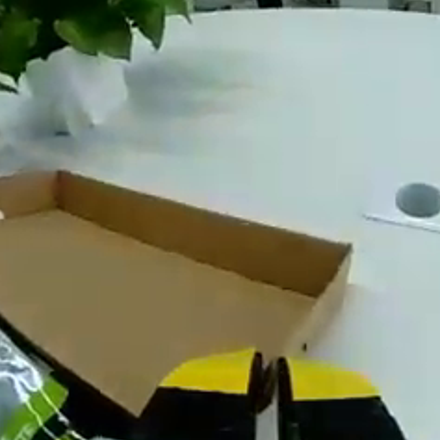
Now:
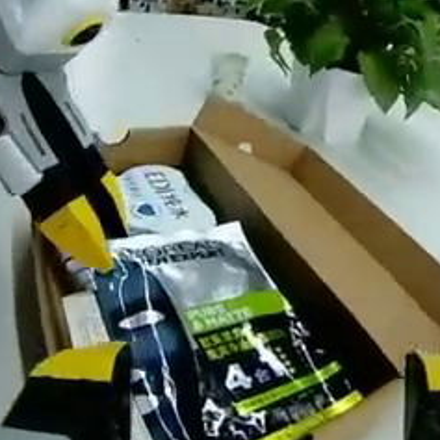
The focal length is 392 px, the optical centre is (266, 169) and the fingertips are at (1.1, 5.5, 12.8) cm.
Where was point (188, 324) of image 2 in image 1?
out of view
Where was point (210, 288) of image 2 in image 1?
out of view
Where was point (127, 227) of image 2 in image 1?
out of view
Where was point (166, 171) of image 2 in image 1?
out of view
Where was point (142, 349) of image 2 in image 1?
out of view
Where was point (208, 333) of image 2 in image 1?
out of view
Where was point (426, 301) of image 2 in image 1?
[251, 268]
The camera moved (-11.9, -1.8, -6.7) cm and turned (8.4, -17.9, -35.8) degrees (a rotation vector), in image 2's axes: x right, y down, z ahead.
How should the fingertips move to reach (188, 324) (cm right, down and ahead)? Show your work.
Match in image 1: out of view, so can't triangulate
Depth by eye ≈ 20.1 cm
Right of the camera ≈ -4.3 cm
Down from the camera ≈ 8.6 cm
From the fingertips = (right, down, depth) − fingertips = (-4.3, 8.6, 20.1) − (1.1, 5.5, 12.8) = (-5.4, 3.1, 7.3) cm
Between the fingers? no
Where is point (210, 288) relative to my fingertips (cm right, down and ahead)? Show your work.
Match in image 1: out of view, so can't triangulate
Depth by eye ≈ 22.9 cm
Right of the camera ≈ -3.4 cm
Down from the camera ≈ 7.3 cm
From the fingertips = (right, down, depth) − fingertips = (-3.4, 7.3, 22.9) − (1.1, 5.5, 12.8) = (-4.5, 1.8, 10.1) cm
Between the fingers? no
